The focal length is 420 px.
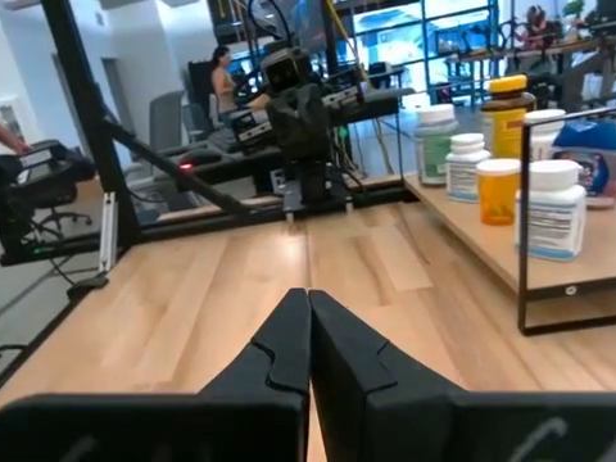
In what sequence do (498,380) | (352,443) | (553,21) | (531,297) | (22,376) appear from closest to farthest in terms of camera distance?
1. (352,443)
2. (498,380)
3. (531,297)
4. (22,376)
5. (553,21)

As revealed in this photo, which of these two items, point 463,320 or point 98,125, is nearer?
point 463,320

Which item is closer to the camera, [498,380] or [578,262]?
[498,380]

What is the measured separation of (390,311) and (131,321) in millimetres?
311

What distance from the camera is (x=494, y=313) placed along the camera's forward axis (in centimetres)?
41.4

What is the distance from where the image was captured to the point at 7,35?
3.34m

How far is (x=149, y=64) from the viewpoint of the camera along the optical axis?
165.02 inches

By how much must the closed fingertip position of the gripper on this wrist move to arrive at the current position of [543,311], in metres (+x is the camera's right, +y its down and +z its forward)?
(0.199, 0.050, 0.265)

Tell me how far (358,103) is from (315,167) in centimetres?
19.0

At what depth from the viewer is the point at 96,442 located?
0.113ft

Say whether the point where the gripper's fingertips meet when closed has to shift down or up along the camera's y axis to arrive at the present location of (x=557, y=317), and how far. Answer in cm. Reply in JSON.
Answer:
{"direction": "down", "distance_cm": 5.5}

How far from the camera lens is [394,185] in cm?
79.6

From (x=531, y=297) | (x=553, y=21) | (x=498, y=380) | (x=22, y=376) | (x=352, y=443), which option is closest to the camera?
(x=352, y=443)

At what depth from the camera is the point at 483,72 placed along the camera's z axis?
406.9cm

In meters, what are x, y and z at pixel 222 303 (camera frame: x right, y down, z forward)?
(-0.106, 0.090, 0.511)

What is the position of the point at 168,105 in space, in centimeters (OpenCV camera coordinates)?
(-63.9, -57.3, 186.6)

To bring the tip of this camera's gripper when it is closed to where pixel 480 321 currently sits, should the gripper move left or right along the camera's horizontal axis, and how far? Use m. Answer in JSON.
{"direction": "right", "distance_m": 0.160}

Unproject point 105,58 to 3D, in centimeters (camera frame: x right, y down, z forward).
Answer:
(-207.6, -177.5, 411.3)

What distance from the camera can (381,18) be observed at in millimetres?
4105

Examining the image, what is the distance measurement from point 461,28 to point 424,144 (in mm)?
4033

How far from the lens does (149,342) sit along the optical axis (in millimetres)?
453

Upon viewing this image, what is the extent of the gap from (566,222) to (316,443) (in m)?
0.28

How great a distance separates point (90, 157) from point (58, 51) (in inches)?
6.88

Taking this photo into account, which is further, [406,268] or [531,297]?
[406,268]

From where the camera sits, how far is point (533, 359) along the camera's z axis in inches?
13.81

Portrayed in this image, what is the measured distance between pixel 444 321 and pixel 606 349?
0.12 metres

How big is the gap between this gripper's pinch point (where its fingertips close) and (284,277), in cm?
44.4
